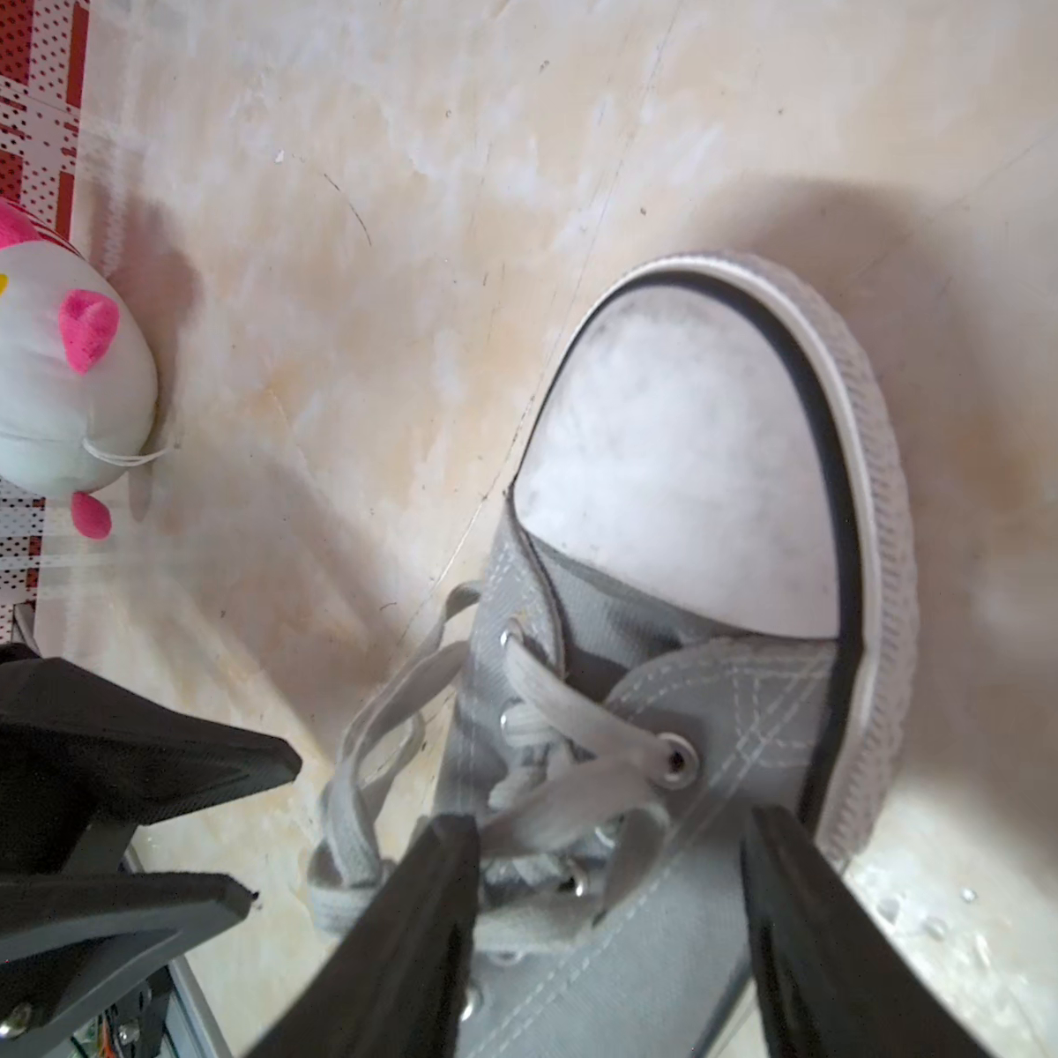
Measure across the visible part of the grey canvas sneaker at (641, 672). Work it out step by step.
Real span ~ 8.6 cm
Endpoints: (483, 581), (877, 808)
Span in the image = sqrt((877 - 483)**2 + (808 - 581)**2) = 455 px
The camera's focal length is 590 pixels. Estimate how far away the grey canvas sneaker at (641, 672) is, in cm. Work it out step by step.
Distance from the camera = focal length * real span / span in the image = 590 * 8.6 / 455 = 11.2 cm
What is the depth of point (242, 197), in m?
0.287
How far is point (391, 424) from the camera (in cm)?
21.5
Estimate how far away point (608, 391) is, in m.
0.110
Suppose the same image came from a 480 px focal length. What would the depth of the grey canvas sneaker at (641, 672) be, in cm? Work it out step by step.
Distance from the camera = focal length * real span / span in the image = 480 * 8.6 / 455 = 9.1 cm
